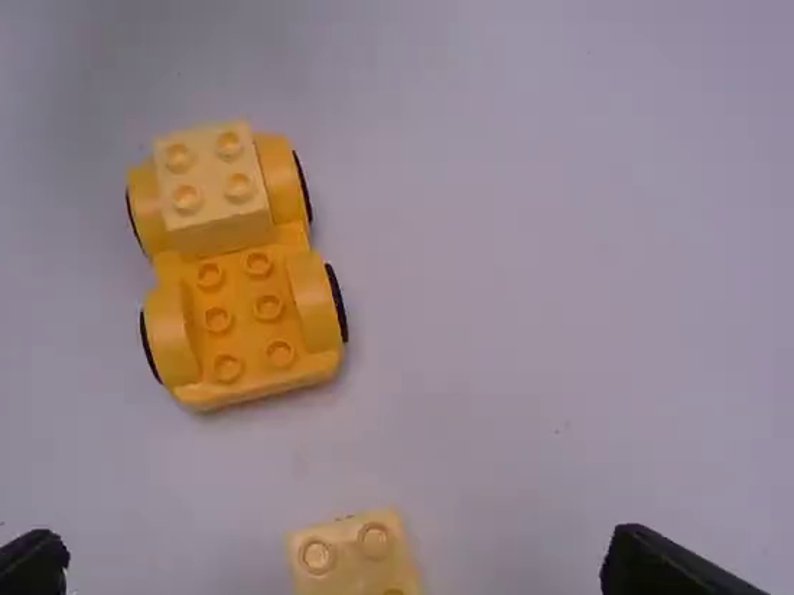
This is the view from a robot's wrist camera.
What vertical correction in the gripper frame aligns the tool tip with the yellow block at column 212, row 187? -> 4.3 centimetres up
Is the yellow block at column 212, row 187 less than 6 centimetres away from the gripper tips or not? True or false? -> false
